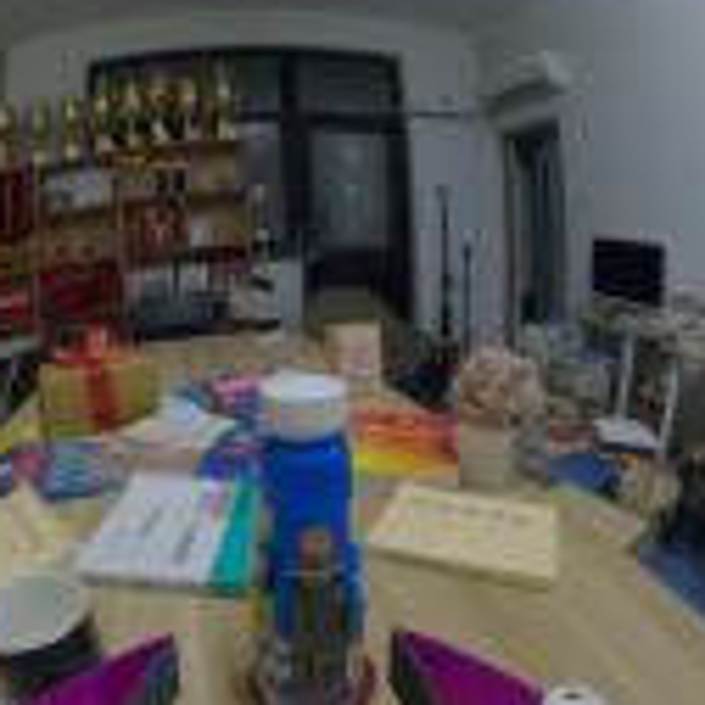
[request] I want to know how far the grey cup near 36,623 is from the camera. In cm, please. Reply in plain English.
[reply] The grey cup near 36,623 lies at roughly 22.2 cm from the camera.
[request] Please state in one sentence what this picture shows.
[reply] The picture shows a gripper's view of a cluttered wooden table with a blue bottle in front, in a room with trophy-topped shelves and a computer desk.
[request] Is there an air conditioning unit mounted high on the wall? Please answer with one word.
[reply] Yes
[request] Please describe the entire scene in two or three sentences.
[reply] A wooden table holds a blue bottle with a white cap, a cup, several books and papers, a gold box tied with a red ribbon, and a pot of pink flowers. Behind it, a wooden shelving unit is topped with a row of golden trophies beside a dark-framed door. On the right, a black monitor stands on a desk near stacks of books, and two purple gripper fingers are visible at the bottom edge.
